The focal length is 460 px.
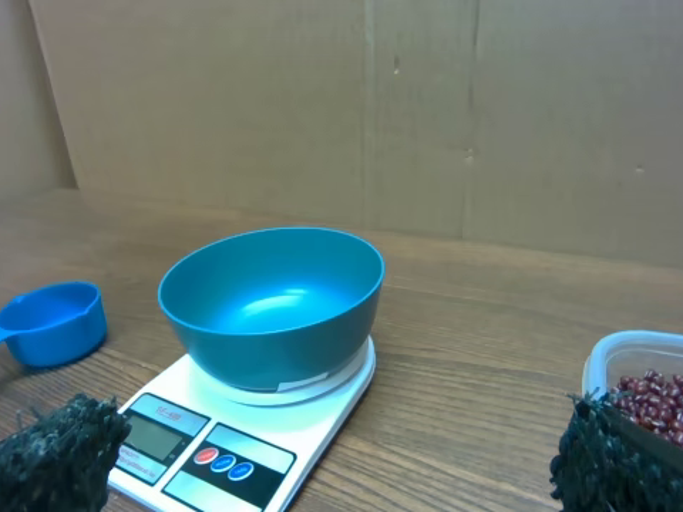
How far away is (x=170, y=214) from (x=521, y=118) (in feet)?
1.907

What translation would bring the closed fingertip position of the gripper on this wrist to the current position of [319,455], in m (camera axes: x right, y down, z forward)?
(-0.015, 0.095, 0.205)

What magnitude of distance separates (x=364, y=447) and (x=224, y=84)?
59.1 cm

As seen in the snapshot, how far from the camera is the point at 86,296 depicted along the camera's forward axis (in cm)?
46.4

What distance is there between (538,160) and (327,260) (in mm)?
313

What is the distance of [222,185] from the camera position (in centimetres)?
79.4

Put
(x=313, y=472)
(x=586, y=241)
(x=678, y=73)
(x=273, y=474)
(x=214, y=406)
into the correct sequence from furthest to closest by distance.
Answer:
(x=586, y=241)
(x=678, y=73)
(x=214, y=406)
(x=313, y=472)
(x=273, y=474)

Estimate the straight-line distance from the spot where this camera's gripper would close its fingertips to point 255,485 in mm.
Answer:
216

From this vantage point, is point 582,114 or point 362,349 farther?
point 582,114

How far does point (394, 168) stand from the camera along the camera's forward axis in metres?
0.642

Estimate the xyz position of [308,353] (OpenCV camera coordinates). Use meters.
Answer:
(-0.021, 0.062, 0.294)

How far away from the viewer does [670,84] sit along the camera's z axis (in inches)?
18.51

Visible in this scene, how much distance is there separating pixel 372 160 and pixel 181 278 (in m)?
0.366

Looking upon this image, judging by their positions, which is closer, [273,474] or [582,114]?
[273,474]

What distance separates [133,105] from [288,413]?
69.9cm

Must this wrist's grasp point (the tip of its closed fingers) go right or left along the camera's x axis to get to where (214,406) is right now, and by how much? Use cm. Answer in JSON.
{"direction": "left", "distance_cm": 9.3}

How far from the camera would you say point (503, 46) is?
0.524 metres

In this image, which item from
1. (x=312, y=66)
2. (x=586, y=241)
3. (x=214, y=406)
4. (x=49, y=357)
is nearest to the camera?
(x=214, y=406)

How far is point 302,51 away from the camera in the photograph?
0.633m

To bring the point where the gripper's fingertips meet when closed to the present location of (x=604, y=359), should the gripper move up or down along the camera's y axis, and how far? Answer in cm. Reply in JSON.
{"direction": "down", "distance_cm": 2.9}

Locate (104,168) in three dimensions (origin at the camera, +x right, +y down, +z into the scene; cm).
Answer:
(-47.1, -17.4, 91.8)

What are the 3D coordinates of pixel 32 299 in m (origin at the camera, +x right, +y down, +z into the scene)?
(-0.306, 0.043, 0.455)

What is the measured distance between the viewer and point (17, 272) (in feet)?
2.019

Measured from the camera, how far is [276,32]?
63.9cm

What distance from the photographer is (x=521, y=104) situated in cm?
54.0

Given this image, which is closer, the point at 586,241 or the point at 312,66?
the point at 586,241

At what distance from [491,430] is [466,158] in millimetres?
369
